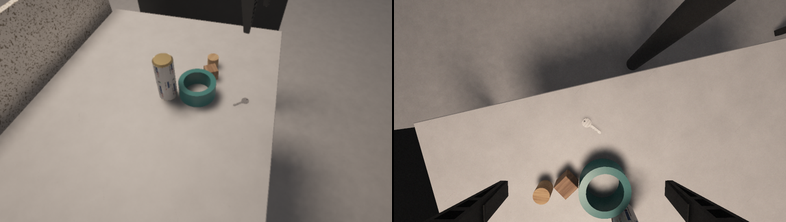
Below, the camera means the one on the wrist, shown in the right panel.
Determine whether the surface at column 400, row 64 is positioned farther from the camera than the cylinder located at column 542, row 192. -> Yes.
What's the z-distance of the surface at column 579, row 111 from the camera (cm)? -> Around 35.5 cm.
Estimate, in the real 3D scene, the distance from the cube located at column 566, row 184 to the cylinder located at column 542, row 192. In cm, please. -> Around 5.2 cm.
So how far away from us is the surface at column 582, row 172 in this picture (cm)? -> Around 34.5 cm.
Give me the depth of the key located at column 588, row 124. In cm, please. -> Around 35.3 cm.
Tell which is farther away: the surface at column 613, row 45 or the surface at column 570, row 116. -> The surface at column 613, row 45.
